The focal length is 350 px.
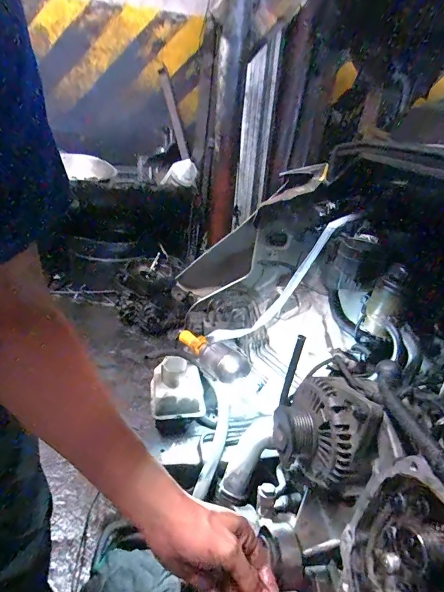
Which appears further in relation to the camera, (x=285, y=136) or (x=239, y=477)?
(x=285, y=136)

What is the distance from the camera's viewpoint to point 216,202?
2017mm

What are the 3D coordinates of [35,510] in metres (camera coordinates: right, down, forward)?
(-0.331, 0.381, 0.623)

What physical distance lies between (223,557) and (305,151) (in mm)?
1659

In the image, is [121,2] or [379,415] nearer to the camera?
[379,415]

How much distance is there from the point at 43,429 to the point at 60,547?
0.943 meters

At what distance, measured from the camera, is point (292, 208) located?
94.2 cm

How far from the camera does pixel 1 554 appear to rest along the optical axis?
1.785 feet

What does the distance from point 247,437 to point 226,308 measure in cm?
33.5

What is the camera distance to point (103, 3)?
187.5 centimetres

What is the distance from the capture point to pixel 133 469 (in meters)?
0.362

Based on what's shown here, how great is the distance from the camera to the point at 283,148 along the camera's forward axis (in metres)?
1.751

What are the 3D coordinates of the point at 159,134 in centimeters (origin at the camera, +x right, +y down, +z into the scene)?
(-37.9, -97.8, 213.1)

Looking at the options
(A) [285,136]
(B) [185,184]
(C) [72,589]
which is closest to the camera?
(C) [72,589]

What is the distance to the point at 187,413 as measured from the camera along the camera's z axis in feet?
2.483

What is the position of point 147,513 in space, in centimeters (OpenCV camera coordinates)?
(-7.5, 21.8, 35.2)

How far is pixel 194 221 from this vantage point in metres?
2.075

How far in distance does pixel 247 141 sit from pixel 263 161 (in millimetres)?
138

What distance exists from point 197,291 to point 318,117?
99.4 centimetres

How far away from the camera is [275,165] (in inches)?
70.52

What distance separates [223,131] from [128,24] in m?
0.879

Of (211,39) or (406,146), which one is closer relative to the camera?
(406,146)

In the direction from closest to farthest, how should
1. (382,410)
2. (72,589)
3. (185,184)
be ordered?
1. (382,410)
2. (72,589)
3. (185,184)
